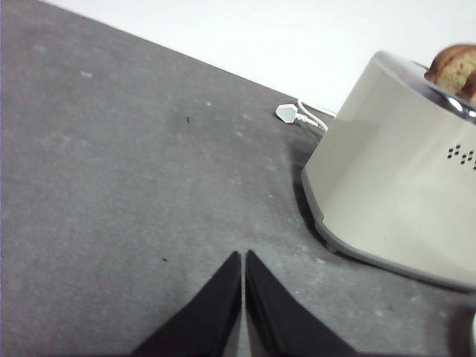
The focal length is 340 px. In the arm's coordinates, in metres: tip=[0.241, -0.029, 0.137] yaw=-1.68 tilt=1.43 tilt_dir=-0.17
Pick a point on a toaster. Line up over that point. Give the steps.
Toaster: pixel (389, 175)
Where the gripper would land: below the picture
Error right in the picture ≈ 0.140 m
Error up in the picture ≈ 0.167 m
Picture right, in the arm's axes = (cos(yaw), sin(yaw)) = (cos(-1.68), sin(-1.68)) = (-0.109, -0.994)
Picture up, in the arm's axes = (-sin(yaw), cos(yaw)) = (0.994, -0.109)
Move = error right × picture right + error up × picture up = 0.140 × (-0.109, -0.994) + 0.167 × (0.994, -0.109) = (0.151, -0.157) m
Target = tip + move = (0.241, -0.029) + (0.151, -0.157) = (0.392, -0.186) m
Distance to move = √(0.151² + (-0.157)²) = 0.218 m
Lined up before moving (within 0.02 m)? 0.218 ≥ 0.02, so no
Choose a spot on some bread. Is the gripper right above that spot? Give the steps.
Bread: pixel (454, 65)
Where the gripper would land: below the picture
Error right in the picture ≈ 0.185 m
Error up in the picture ≈ 0.256 m
Picture right, in the arm's axes = (cos(yaw), sin(yaw)) = (cos(-1.68), sin(-1.68)) = (-0.109, -0.994)
Picture up, in the arm's axes = (-sin(yaw), cos(yaw)) = (0.994, -0.109)
Move = error right × picture right + error up × picture up = 0.185 × (-0.109, -0.994) + 0.256 × (0.994, -0.109) = (0.234, -0.212) m
Target = tip + move = (0.241, -0.029) + (0.234, -0.212) = (0.475, -0.241) m
Distance to move = √(0.234² + (-0.212)²) = 0.316 m
Lined up (within 0.02 m)? 0.316 ≥ 0.02, so no
